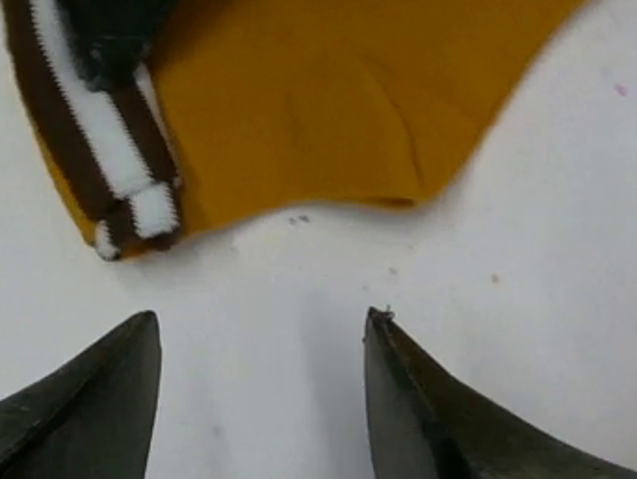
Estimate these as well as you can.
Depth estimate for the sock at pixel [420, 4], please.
21.6 centimeters
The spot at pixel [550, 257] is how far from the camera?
22.9 centimeters
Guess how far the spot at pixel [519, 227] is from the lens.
22.8 centimeters
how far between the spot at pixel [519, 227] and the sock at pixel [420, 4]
7.4 centimeters
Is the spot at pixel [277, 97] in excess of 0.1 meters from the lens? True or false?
true
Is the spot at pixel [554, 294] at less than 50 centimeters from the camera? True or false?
true
